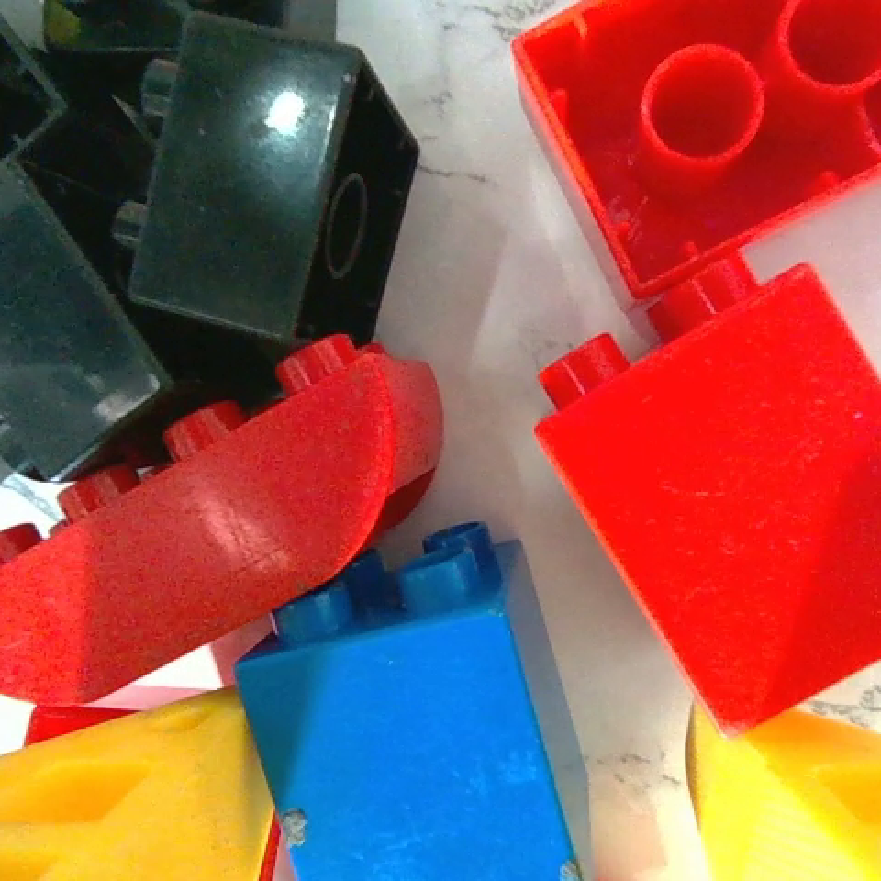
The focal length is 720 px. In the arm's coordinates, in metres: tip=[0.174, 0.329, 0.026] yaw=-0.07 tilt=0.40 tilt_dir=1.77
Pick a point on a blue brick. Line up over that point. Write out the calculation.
Blue brick: pixel (417, 736)
Going straight down, the gripper lands at: (485, 725)
Gap right in the image: about -0.006 m
Gap up in the image: about 0.005 m
Image right, in the arm's axes = (cos(yaw), sin(yaw)) = (cos(-0.07), sin(-0.07)) = (0.998, -0.070)
Image up, in the arm's axes = (-sin(yaw), cos(yaw)) = (0.070, 0.998)
Move = gap right * image right + gap up * image up = -0.006 * (0.998, -0.070) + 0.005 * (0.070, 0.998) = (-0.006, 0.005) m
Goal = tip + move = (0.174, 0.329) + (-0.006, 0.005) = (0.168, 0.334) m
Distance to move = sqrt((-0.006)^2 + 0.005^2) = 0.008 m
Lined up before moving (within 0.02 m)? 0.008 < 0.02, so yes
